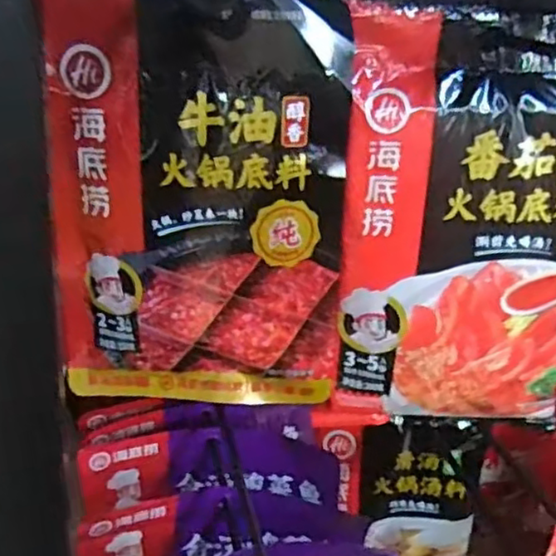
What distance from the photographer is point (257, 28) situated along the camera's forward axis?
0.32 meters

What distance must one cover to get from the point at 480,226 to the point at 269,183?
0.12 metres

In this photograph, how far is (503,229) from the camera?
357 millimetres

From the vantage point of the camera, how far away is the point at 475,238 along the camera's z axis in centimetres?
35.9

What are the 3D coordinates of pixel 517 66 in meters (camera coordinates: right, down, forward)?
(0.120, -0.106, 0.338)

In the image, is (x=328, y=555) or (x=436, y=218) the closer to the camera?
(x=436, y=218)

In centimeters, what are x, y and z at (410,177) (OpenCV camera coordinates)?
(6.8, -5.2, 34.5)

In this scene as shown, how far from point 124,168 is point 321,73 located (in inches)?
4.36

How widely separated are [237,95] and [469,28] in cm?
12.0

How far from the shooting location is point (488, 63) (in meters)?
0.34

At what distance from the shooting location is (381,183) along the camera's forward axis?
345mm

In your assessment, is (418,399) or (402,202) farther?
(418,399)

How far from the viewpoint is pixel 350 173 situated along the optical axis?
0.34 meters

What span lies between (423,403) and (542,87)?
185 mm

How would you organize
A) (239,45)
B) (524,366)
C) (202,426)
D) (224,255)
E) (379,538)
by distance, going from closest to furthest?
(239,45) < (224,255) < (524,366) < (202,426) < (379,538)

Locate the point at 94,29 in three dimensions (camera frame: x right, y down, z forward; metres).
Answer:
(-0.090, -0.121, 0.321)

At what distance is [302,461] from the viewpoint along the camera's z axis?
47.8 centimetres

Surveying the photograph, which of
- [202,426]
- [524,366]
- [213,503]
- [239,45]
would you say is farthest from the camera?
[202,426]

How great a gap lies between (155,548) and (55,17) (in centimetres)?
31.9

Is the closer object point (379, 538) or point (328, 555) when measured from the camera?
point (328, 555)

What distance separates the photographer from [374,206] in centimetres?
34.9

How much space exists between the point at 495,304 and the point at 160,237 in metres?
0.19

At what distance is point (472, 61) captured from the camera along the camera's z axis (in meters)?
0.34
